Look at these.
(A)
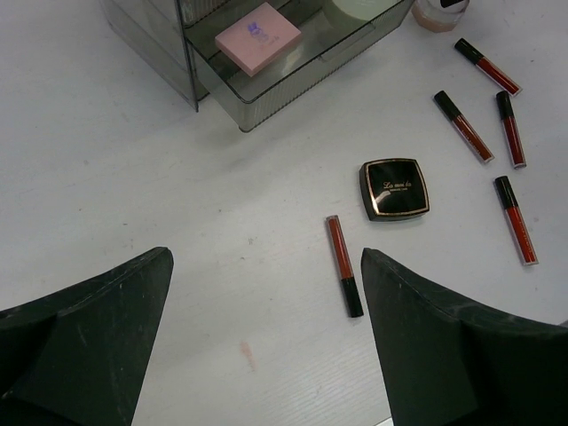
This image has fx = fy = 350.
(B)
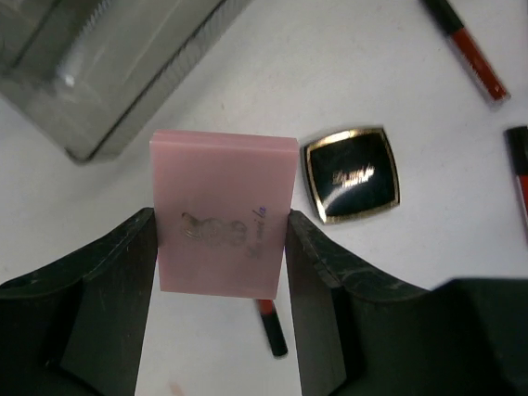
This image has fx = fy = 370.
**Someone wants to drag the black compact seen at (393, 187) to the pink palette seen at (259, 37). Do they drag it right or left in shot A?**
Left

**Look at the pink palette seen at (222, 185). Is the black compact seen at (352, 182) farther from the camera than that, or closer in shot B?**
Farther

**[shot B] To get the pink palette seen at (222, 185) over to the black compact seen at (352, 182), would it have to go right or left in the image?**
Right

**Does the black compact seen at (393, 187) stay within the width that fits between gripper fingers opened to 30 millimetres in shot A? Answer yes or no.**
No

